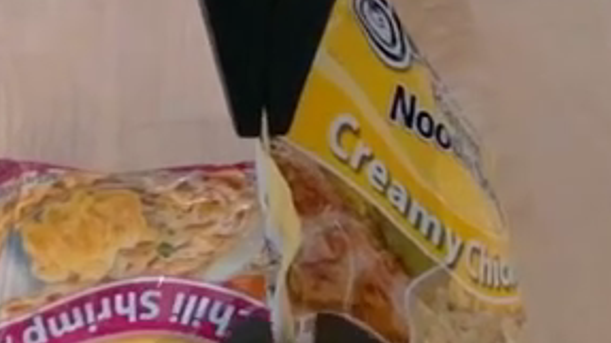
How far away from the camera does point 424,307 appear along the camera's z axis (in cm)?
14.4

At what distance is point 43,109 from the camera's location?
0.253m

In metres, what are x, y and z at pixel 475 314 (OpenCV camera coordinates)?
(0.037, 0.032, 0.155)

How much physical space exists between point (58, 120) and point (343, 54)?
0.149 meters

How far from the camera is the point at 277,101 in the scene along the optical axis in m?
0.116

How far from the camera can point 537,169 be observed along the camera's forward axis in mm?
249

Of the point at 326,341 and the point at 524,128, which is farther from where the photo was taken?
the point at 524,128

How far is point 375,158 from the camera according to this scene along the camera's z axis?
0.142 m

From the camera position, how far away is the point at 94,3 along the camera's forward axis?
27.9 centimetres

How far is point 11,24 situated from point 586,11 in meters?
0.226

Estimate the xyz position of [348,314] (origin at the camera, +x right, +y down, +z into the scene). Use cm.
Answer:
(0.8, 2.7, 12.8)

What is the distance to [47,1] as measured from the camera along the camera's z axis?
0.913 feet

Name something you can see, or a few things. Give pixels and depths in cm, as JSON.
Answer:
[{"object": "green-edged chili packet", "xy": [109, 324], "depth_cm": 18.1}]

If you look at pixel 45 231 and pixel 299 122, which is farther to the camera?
pixel 45 231

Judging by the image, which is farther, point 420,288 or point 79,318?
point 79,318

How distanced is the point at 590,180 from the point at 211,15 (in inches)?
7.16

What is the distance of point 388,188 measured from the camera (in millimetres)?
143
